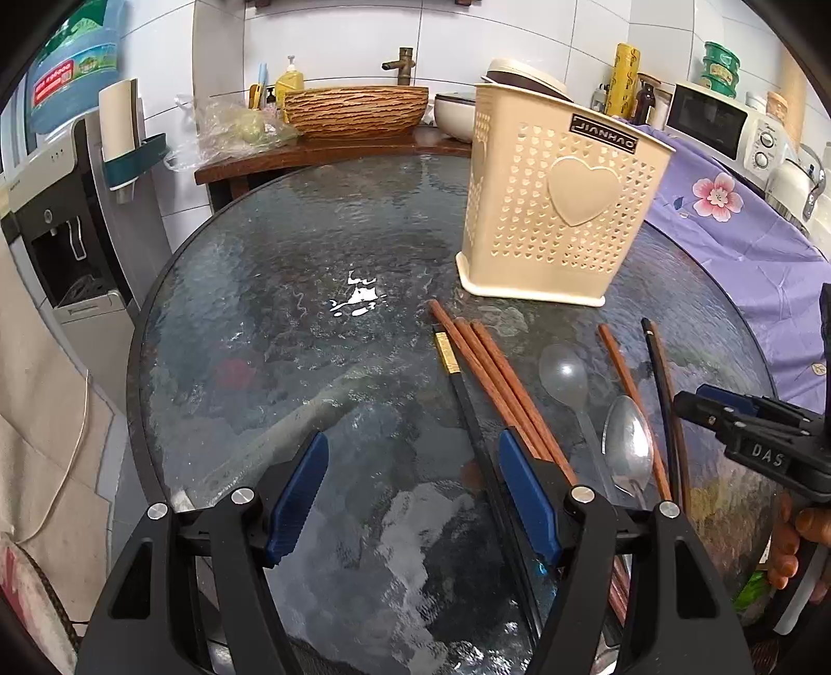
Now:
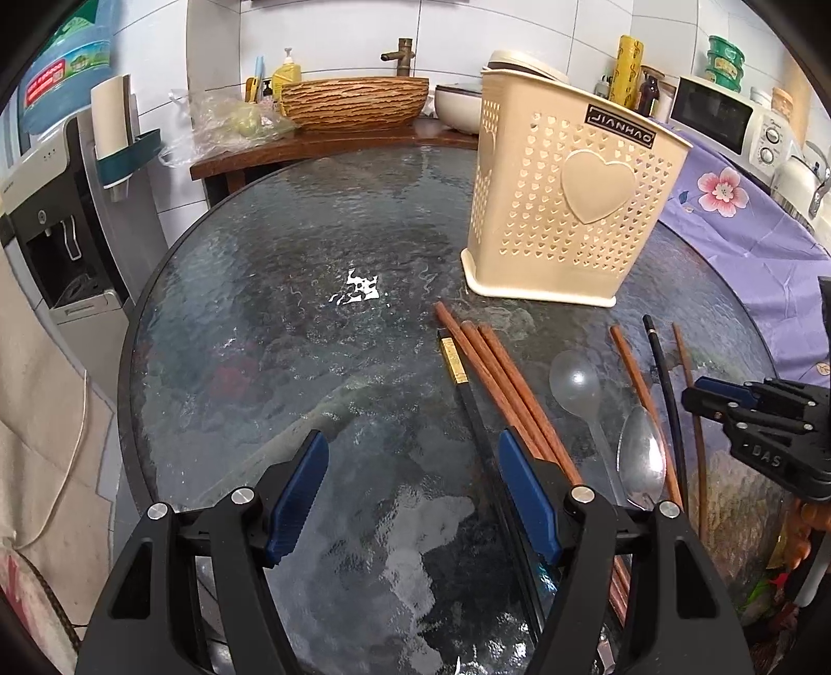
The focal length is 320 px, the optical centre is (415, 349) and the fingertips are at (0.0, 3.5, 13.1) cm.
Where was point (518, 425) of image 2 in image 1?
[508, 414]
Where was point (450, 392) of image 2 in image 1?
[444, 382]
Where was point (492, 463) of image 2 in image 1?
[482, 448]
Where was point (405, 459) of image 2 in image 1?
[401, 443]
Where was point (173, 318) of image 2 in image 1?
[180, 315]
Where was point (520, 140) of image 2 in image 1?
[509, 149]
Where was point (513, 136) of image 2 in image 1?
[502, 145]
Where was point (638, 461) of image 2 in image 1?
[623, 448]
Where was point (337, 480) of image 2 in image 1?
[337, 460]
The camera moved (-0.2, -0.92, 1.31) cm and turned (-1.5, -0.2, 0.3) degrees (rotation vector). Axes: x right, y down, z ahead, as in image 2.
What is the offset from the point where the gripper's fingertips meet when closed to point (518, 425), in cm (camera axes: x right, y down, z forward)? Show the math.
Match in image 1: (508, 414)
Lens distortion: too large to triangulate
Depth by eye ≈ 15.3 cm
Right of the camera ≈ 5.2 cm
Down from the camera ≈ 3.9 cm
From the fingertips = (right, down, depth) − fingertips = (5.2, 3.9, 15.3) − (0.0, 3.5, 13.1) = (5.2, 0.4, 2.2) cm
Between the fingers? no
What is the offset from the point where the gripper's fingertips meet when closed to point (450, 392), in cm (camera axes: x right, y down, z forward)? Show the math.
Match in image 1: (444, 382)
Lens distortion: small
Corrected for the turn = (444, 382) rotated by (1.5, 0.2, -0.3) degrees = (445, 373)
Shift in y = 373 − 392 = -19 px
Pixels from centre = 373 − 349 = 24 px
Depth = (focal length × move down − pixels from centre × move ahead) ÷ shift = (320 × (-0.92) − 24 × 1.31) ÷ (-19) = (-294.4 − 31.44) ÷ (-19) = -325.84 ÷ (-19) = 17.1 cm
Right of the camera = (x − centre x) × depth ÷ focal length = (450 − 415) × 17.1 ÷ 320 = 1.9 cm
Down from the camera = (y − centre y) × depth ÷ focal length = (392 − 349) × 17.1 ÷ 320 = 2.3 cm
From the fingertips = (right, down, depth) − fingertips = (1.9, 2.3, 17.1) − (0.0, 3.5, 13.1) = (1.9, -1.2, 4.0) cm
Between the fingers? no
